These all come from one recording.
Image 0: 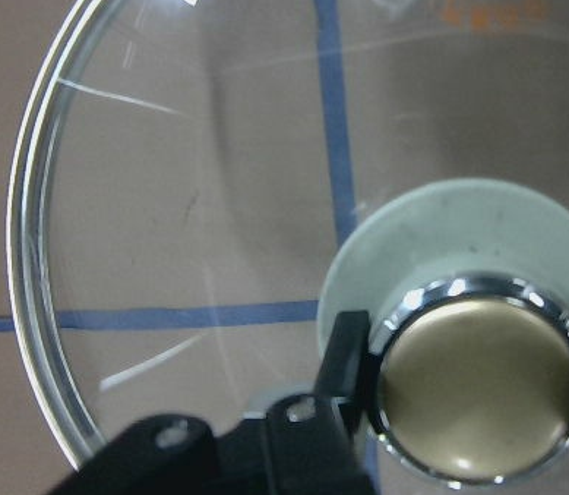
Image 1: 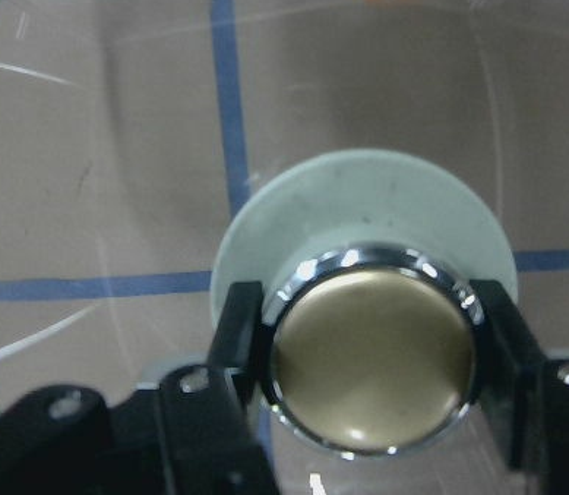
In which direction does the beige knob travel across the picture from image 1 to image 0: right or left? right
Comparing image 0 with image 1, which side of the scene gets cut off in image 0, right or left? right
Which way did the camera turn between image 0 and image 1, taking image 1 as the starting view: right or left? left
